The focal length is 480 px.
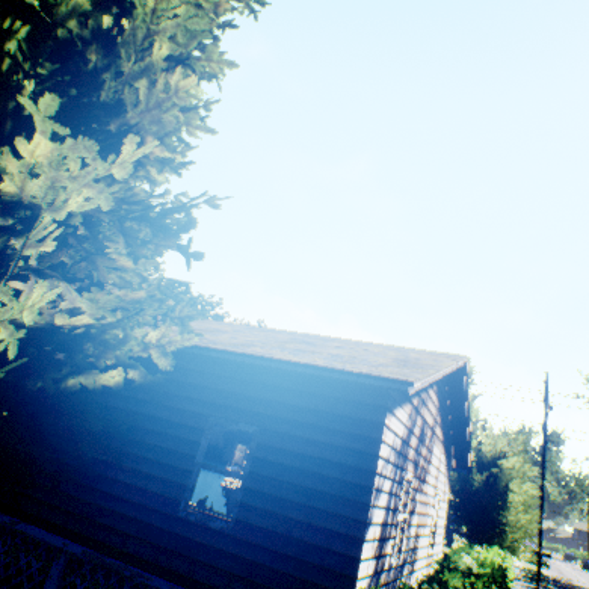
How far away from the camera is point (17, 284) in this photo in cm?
731

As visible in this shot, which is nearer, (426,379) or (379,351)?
(426,379)

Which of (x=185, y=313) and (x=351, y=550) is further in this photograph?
(x=185, y=313)

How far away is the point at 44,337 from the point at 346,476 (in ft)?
15.8

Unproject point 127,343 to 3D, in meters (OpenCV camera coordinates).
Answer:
(-2.36, 0.67, 7.17)

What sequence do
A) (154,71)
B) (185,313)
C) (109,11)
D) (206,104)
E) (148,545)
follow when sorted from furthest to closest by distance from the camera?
(206,104)
(185,313)
(148,545)
(154,71)
(109,11)

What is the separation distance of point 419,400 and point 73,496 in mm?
6787

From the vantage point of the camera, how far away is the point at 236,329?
12.7 m

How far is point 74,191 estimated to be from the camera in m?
6.60

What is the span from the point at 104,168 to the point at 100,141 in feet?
10.1

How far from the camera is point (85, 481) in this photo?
9385 mm

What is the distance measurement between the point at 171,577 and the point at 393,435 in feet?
13.5

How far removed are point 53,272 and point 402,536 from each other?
26.5ft

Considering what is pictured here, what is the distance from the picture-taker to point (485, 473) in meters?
19.5

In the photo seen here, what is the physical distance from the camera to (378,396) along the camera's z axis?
7.95 metres

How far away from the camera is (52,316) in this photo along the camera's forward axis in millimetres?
7330

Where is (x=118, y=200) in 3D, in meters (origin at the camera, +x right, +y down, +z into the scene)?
(-2.90, -1.60, 8.14)

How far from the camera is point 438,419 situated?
1298 cm

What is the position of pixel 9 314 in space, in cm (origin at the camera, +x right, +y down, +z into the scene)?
(-339, 22, 606)

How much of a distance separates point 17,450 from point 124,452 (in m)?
1.80

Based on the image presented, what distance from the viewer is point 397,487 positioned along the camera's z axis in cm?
902

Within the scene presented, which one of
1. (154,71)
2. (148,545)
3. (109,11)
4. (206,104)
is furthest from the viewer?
(206,104)

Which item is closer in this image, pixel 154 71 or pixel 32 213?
pixel 32 213
